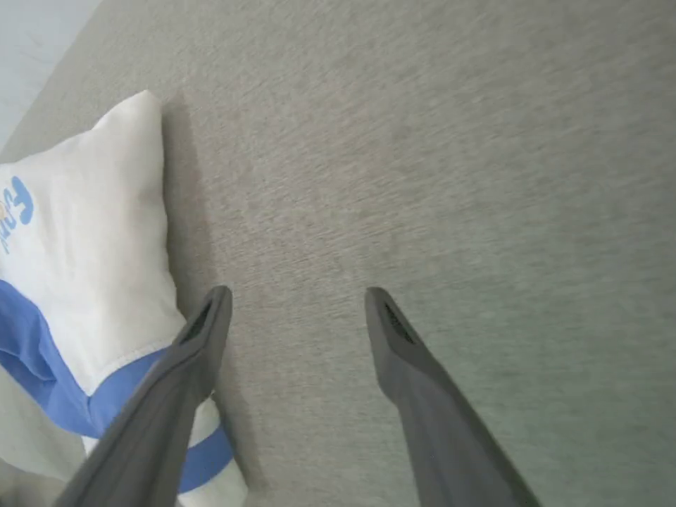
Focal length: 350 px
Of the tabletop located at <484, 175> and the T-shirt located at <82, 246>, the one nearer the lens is the tabletop.
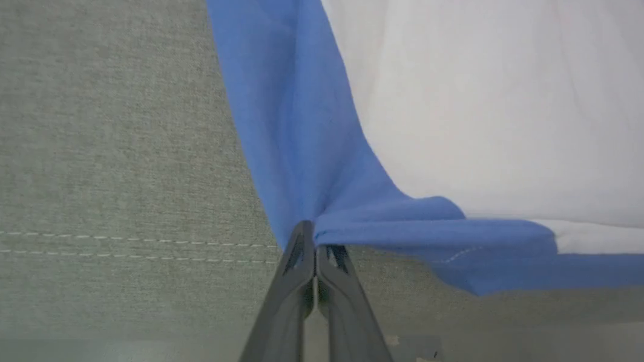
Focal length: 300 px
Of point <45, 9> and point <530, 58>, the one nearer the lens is point <45, 9>.
